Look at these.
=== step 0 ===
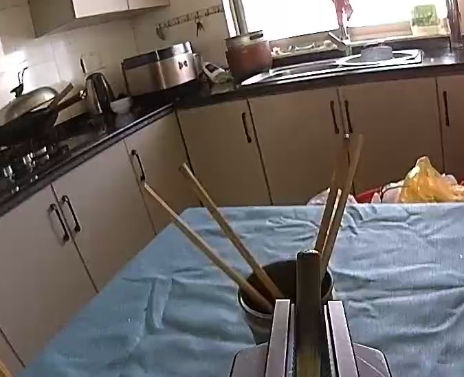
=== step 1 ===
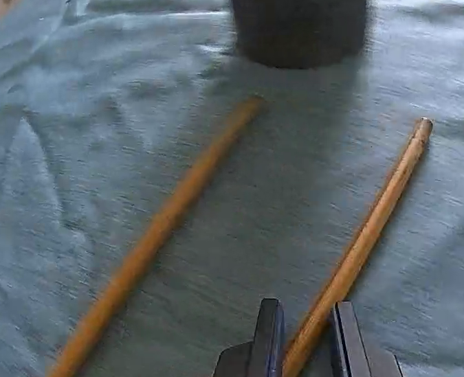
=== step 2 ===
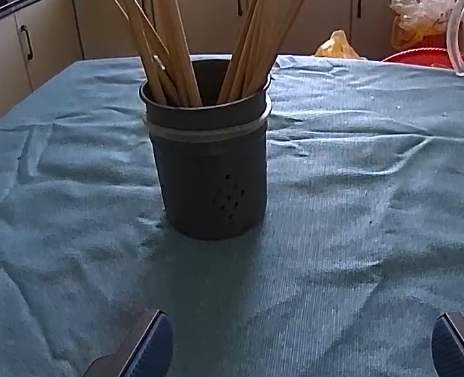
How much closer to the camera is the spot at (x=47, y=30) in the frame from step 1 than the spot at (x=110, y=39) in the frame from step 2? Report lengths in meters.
1.30m.
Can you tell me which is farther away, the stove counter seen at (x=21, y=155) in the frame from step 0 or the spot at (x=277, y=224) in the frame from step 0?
The stove counter seen at (x=21, y=155) in the frame from step 0.
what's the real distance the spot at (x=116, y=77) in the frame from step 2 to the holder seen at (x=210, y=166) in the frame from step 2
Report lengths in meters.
0.38m.
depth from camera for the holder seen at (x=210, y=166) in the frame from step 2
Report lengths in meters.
0.25m.
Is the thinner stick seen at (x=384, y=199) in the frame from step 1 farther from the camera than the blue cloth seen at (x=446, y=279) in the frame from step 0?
No.
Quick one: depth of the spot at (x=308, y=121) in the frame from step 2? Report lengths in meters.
0.42m.
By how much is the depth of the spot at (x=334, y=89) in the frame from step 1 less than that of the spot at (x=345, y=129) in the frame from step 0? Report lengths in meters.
1.38m.
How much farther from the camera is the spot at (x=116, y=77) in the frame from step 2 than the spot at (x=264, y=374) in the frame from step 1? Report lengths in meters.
0.48m.
